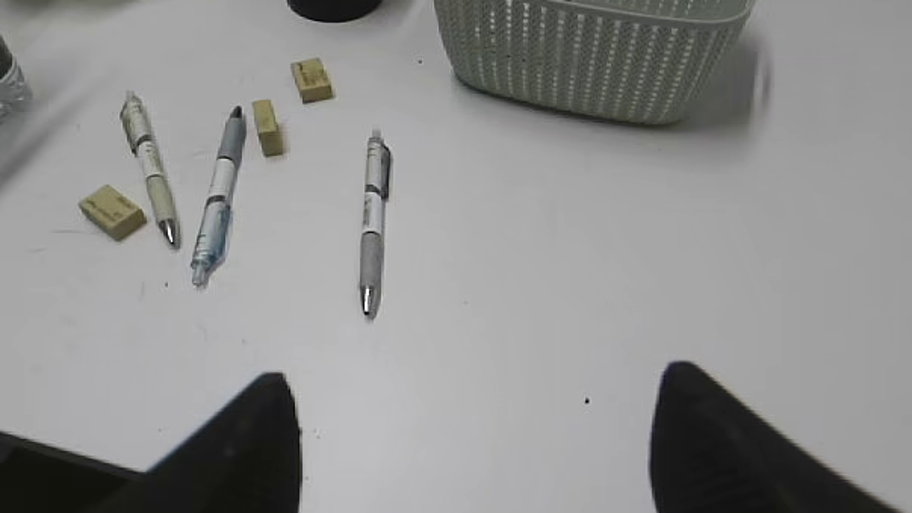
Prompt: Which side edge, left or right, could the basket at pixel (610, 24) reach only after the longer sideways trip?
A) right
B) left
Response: B) left

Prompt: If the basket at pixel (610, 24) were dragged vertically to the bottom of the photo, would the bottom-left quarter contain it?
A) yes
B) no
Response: B) no

